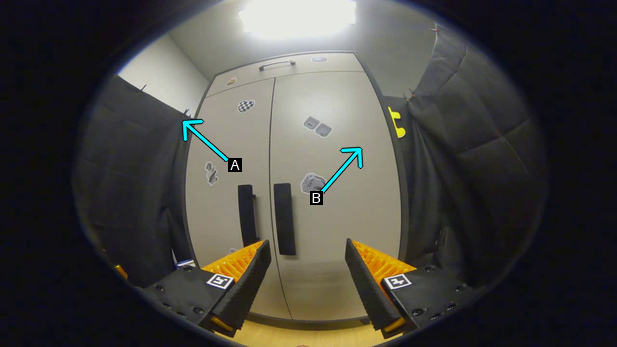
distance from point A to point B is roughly one hundred sixty-four centimetres
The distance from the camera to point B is twenty-eight centimetres.
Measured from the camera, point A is one hundred seven centimetres away.
